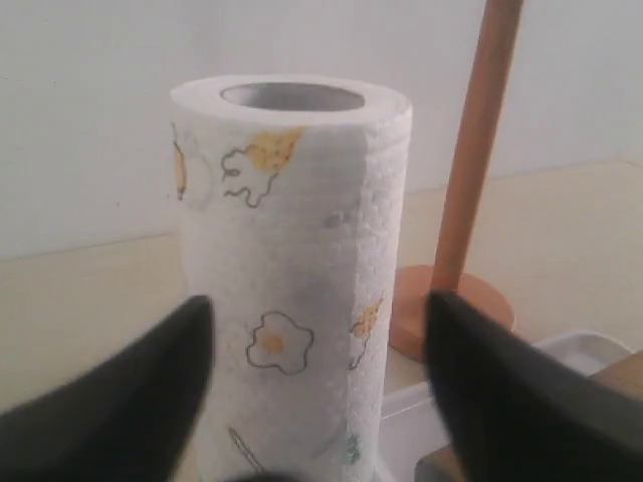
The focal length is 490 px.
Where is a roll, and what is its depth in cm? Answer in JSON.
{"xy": [292, 200], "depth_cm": 14.2}
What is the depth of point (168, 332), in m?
0.093
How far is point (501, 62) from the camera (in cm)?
32.4
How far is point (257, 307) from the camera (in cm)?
15.7
